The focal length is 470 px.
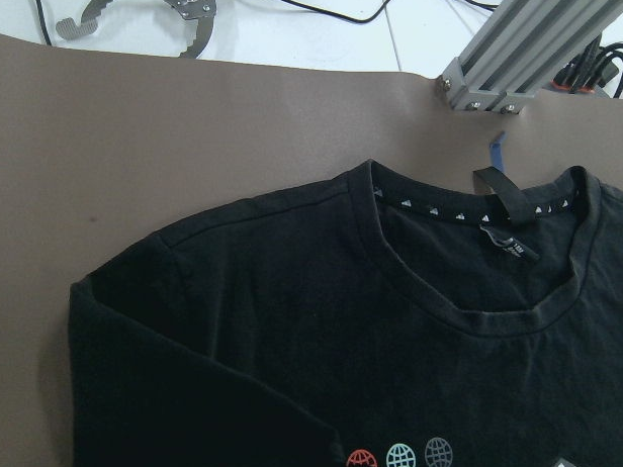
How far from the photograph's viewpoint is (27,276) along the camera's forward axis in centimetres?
24.1

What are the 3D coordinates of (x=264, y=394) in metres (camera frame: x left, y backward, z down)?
(0.024, -0.244, 0.084)

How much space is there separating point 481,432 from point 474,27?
1.586 feet

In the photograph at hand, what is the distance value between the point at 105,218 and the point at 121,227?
0.010 meters

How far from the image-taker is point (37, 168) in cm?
26.3

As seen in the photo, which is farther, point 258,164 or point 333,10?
point 333,10

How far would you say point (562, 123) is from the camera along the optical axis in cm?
39.3

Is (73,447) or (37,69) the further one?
(37,69)

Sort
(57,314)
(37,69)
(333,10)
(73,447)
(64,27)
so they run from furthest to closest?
(333,10) > (64,27) > (37,69) > (57,314) > (73,447)

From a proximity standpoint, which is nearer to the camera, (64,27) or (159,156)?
(159,156)

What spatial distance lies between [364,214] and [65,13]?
343mm

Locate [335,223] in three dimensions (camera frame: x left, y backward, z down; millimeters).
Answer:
(-15, -291, -6)

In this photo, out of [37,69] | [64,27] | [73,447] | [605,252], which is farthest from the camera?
[64,27]

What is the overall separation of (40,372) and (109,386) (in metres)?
0.035

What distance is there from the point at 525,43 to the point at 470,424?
24.1 centimetres

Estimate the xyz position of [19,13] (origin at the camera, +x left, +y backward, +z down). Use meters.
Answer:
(0.256, -0.415, -0.193)

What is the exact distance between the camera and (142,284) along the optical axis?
0.248m

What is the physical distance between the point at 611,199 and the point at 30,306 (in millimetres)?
402

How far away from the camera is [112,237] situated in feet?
0.855

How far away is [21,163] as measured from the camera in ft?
0.856

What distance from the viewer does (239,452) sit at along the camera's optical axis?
0.758ft

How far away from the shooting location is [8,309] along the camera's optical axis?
0.233 meters

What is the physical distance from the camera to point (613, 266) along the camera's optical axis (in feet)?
1.133
